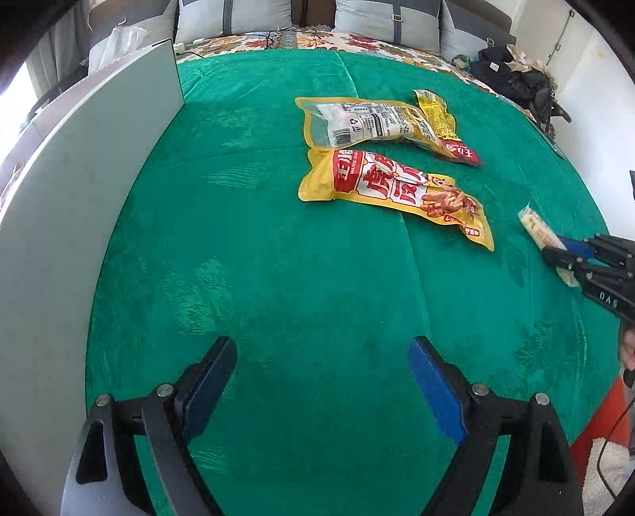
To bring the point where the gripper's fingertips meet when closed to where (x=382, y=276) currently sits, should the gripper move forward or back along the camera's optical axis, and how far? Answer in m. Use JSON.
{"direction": "forward", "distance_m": 0.021}

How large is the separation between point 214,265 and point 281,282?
0.045m

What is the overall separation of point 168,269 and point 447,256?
0.197 meters

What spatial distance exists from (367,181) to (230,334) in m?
0.136

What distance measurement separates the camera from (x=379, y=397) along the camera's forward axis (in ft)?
0.398

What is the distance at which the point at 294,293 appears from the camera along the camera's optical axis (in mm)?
142

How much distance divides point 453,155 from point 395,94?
0.151 meters

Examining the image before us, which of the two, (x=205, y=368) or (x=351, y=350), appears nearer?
(x=205, y=368)

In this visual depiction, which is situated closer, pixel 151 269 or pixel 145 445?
pixel 145 445

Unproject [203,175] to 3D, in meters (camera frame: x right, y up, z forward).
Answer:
(-0.097, 0.080, 0.174)

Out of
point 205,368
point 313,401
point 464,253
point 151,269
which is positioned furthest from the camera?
point 464,253

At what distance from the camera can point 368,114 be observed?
0.637 ft

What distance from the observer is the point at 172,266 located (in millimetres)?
141

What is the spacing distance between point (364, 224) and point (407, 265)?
1.63 inches

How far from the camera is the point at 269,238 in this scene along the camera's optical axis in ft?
0.508

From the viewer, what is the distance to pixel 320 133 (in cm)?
18.2

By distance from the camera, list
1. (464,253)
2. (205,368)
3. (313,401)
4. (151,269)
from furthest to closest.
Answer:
(464,253) > (151,269) > (313,401) > (205,368)

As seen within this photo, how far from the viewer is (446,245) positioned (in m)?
0.167

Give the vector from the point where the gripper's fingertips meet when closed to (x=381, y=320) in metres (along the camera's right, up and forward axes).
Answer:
(0.037, 0.007, 0.009)

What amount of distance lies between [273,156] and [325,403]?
7.39 inches

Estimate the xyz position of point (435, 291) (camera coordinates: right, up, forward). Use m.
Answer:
(0.077, -0.013, 0.150)

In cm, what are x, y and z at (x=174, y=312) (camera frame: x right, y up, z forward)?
(-9.0, -2.4, 13.0)

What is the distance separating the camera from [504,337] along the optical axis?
0.462 feet

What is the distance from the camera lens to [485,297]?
6.01 inches

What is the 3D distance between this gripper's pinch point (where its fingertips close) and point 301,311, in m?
0.018

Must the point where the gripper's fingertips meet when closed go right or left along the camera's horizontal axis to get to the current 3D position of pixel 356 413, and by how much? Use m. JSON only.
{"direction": "right", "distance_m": 0.020}
